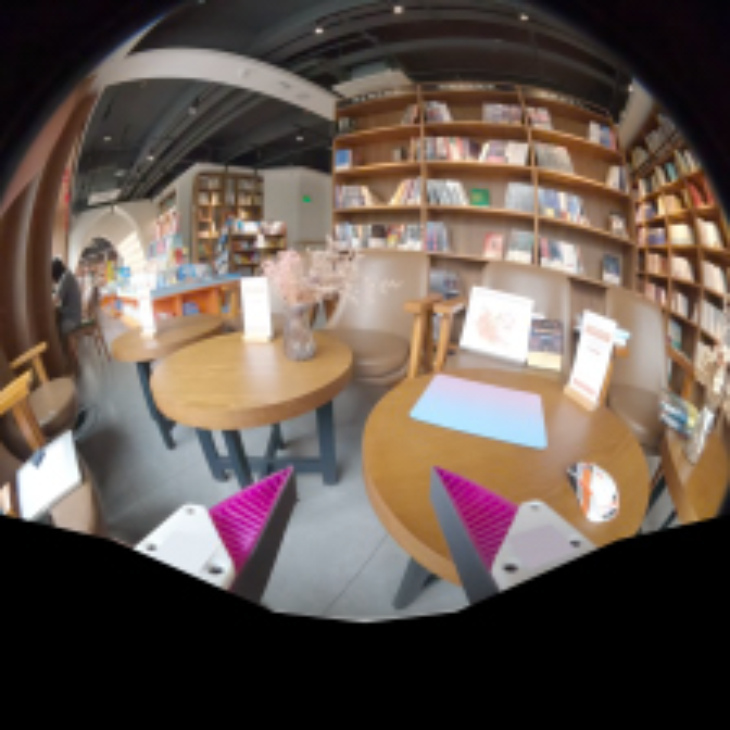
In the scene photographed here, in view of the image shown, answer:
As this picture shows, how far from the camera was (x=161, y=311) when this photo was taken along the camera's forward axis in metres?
2.290

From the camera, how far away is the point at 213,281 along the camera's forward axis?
2.499m

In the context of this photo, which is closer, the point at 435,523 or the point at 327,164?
the point at 435,523

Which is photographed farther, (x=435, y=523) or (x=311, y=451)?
(x=311, y=451)

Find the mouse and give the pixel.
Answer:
(598, 493)

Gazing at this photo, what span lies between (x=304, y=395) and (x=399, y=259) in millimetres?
1019

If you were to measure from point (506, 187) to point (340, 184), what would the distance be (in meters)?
1.442

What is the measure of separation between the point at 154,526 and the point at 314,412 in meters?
1.001

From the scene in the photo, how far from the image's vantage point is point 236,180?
173.65 inches

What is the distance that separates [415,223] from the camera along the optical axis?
2.185 meters

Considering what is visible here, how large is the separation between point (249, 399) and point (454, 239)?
215.0 centimetres

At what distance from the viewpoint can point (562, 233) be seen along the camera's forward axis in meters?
1.628

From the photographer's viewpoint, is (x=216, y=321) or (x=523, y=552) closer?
(x=523, y=552)

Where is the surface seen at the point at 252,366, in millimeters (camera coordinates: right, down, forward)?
(-294, 7, 707)

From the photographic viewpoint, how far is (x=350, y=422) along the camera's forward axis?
142.5 cm

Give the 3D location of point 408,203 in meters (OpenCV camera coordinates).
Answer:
(0.338, -1.238, 1.941)

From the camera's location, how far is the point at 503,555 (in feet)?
0.223

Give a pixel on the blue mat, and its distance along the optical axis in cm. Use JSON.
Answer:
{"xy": [483, 408], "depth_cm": 53.5}

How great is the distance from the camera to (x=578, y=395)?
546 millimetres
